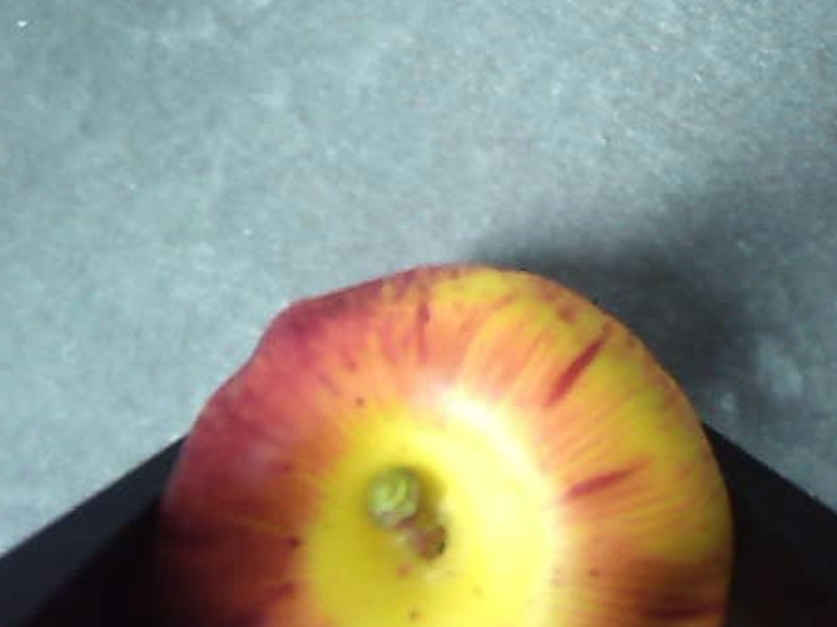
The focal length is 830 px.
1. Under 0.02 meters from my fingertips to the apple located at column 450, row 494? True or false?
false
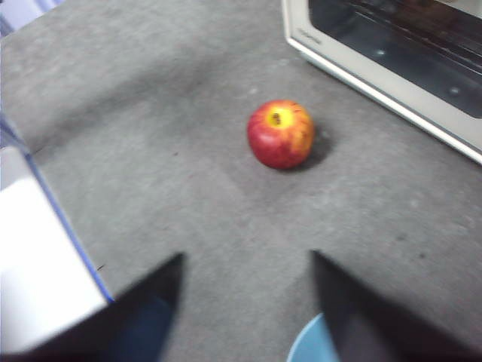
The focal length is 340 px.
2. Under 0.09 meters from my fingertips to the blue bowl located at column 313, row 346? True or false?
false
